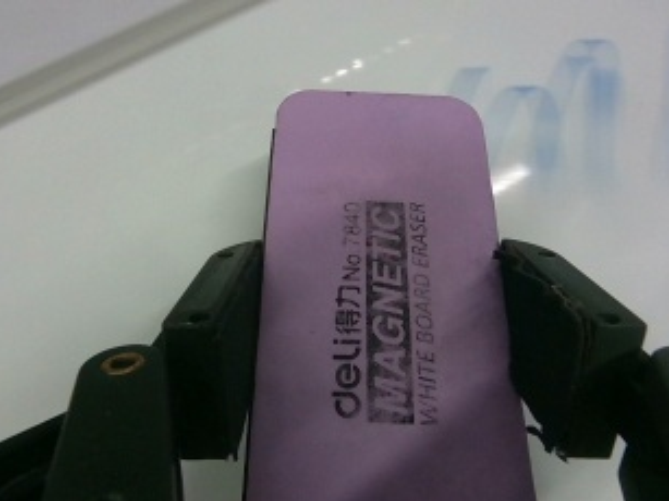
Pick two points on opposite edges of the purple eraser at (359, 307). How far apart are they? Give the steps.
True size ≈ 4.3 cm
Opposite edges: (262, 307), (502, 307)
Size in the image = 502 - 262 = 240 px
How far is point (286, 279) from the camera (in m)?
0.087
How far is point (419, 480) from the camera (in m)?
0.073
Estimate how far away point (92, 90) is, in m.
0.165
